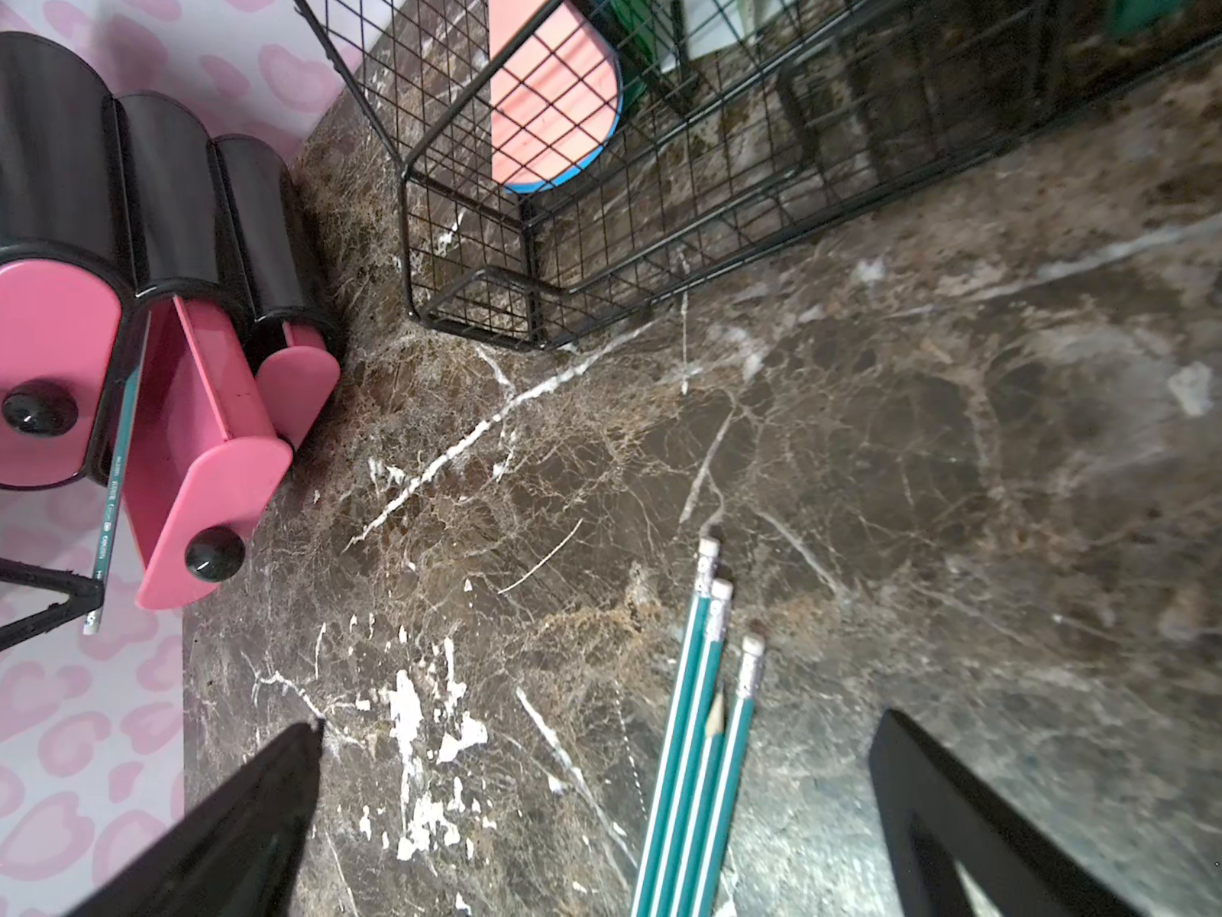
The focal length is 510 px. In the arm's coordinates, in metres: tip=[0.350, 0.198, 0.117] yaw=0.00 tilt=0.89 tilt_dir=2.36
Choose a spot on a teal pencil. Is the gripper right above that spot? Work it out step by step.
Teal pencil: pixel (708, 549)
Spot straight below the gripper: (788, 653)
Error right in the picture: about -0.025 m
Error up in the picture: about 0.032 m
Picture right, in the arm's axes = (cos(yaw), sin(yaw)) = (cos(0.00), sin(0.00)) = (1.000, 0.000)
Picture up, in the arm's axes = (-sin(yaw), cos(yaw)) = (0.000, 1.000)
Move = error right * picture right + error up * picture up = -0.025 * (1.000, 0.000) + 0.032 * (0.000, 1.000) = (-0.025, 0.032) m
Target = tip + move = (0.350, 0.198) + (-0.025, 0.032) = (0.325, 0.230) m
Length of the move = sqrt((-0.025)^2 + 0.032^2) = 0.041 m
Lined up (within 0.02 m)? 0.041 >= 0.02, so no
